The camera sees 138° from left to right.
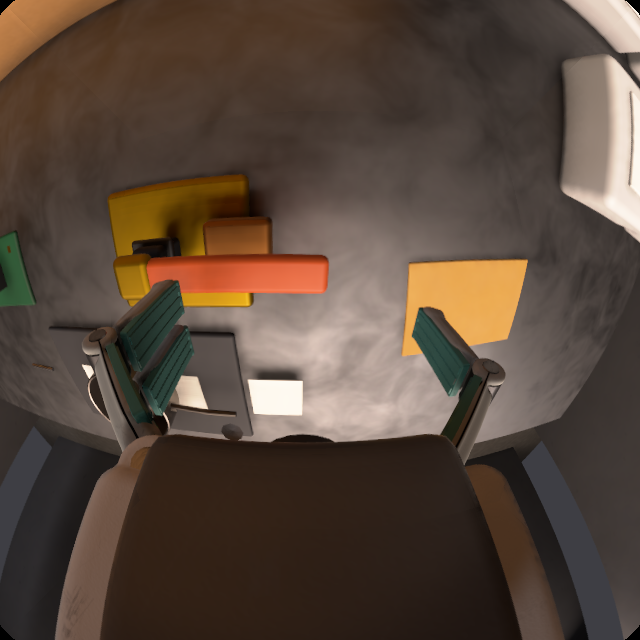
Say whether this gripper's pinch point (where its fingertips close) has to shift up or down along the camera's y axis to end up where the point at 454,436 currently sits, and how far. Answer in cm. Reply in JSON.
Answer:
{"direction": "down", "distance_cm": 3.3}

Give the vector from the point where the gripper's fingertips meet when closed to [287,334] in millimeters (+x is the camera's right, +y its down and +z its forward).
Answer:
(-20, 13, 111)

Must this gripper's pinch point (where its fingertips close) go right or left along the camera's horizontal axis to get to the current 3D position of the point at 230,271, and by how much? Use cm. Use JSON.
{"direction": "left", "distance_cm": 3.9}

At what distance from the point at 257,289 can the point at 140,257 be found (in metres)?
0.074

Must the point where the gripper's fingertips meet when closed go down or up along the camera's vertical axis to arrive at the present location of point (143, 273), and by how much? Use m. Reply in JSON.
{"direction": "up", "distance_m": 0.027}

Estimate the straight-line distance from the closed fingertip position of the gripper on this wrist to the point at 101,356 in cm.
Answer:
9.2

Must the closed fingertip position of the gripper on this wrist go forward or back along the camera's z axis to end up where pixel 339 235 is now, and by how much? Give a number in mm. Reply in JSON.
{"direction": "forward", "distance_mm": 67}

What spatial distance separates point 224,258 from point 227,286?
1.6 cm

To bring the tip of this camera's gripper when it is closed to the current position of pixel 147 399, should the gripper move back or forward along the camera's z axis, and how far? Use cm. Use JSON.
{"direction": "back", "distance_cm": 3.5}

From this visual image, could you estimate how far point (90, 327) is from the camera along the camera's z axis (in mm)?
226

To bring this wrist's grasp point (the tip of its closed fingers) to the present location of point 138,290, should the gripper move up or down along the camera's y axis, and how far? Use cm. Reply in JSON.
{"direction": "up", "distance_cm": 1.8}

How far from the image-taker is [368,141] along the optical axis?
0.530 feet

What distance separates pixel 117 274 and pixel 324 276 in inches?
5.00

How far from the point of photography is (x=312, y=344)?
0.251 m

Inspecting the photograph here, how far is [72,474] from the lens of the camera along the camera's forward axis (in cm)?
139.8

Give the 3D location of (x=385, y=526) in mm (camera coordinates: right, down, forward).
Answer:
(5, 15, 15)

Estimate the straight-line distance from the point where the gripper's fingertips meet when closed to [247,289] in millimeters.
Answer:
36

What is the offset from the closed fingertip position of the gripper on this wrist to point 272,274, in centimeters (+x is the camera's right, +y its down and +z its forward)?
(-1.6, -2.4, 0.7)

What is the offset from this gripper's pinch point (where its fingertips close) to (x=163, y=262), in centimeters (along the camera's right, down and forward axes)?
(-8.0, -3.3, -0.1)

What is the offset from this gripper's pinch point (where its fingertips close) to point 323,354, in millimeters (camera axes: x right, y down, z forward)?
(13, 34, 126)
